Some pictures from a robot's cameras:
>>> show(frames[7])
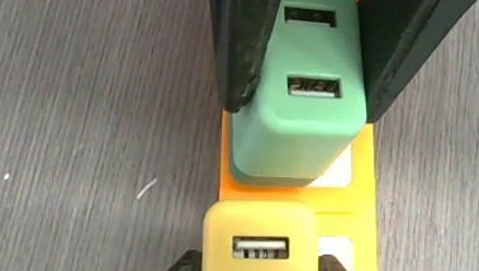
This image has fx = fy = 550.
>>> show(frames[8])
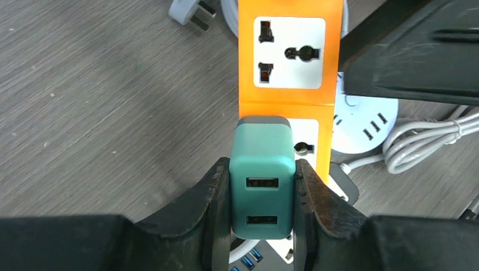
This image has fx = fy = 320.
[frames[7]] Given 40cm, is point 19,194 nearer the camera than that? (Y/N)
Y
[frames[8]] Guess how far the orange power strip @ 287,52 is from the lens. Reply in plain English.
The camera is 15cm from the orange power strip @ 287,52.
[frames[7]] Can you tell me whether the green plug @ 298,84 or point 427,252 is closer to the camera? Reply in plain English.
Going with the green plug @ 298,84.
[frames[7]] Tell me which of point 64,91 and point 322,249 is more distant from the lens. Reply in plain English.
It would be point 64,91.
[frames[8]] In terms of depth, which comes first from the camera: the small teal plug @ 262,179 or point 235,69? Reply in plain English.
Going with the small teal plug @ 262,179.
